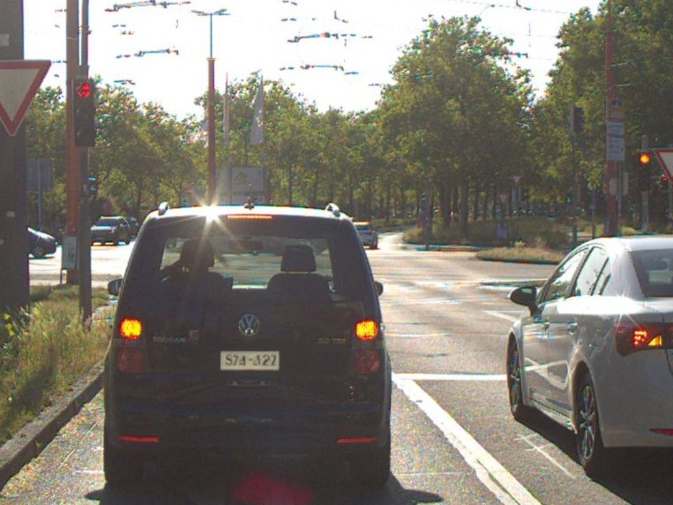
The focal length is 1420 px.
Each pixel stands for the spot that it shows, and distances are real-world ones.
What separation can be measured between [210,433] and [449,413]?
4223mm

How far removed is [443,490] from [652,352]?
1.44m

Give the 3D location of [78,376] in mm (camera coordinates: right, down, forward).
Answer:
(-2348, 1079, 12916)

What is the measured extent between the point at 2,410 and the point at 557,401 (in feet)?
13.1

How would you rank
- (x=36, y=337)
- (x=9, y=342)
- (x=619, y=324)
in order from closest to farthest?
(x=619, y=324)
(x=9, y=342)
(x=36, y=337)

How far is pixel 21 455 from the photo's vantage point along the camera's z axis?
8712mm

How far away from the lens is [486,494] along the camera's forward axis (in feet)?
27.2

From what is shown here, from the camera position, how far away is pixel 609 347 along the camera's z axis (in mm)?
8876

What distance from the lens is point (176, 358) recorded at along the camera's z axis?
8067 mm

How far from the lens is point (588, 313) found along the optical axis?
368 inches

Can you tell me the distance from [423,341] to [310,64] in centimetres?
1826

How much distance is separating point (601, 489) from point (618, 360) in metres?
0.75

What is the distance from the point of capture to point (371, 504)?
25.9ft

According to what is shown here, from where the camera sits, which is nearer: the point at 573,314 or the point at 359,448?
the point at 359,448

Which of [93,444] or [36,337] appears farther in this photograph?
[36,337]

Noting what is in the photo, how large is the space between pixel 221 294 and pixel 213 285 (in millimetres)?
91

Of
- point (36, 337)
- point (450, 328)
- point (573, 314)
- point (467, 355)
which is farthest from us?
point (450, 328)

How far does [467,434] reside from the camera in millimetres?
10806

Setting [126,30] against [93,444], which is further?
[126,30]

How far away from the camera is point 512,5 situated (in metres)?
34.7

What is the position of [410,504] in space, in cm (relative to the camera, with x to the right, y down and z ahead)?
(41, 133, 796)

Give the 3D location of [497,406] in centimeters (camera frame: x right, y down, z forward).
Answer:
(139, 127, 1245)

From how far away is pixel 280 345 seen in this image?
8057 mm
